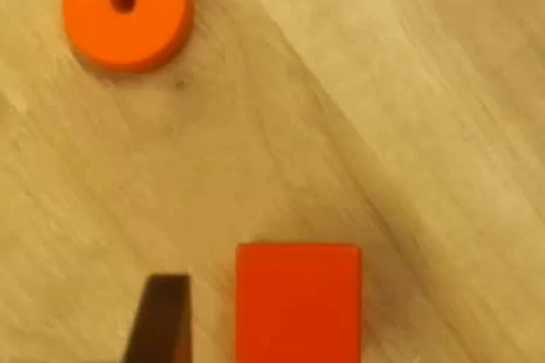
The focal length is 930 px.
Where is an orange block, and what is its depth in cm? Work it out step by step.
Location: (295, 276)
Endpoints: (236, 306), (360, 308)
Size in the image = sqrt((360 - 236)^2 + (308 - 306)^2) = 124 px
Actual size: about 3.1 cm
Depth = focal length * actual size / size in the image = 930 * 3.1 / 124 = 23.2 cm
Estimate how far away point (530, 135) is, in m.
0.264
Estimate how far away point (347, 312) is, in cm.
23.7
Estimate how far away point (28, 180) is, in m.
0.273
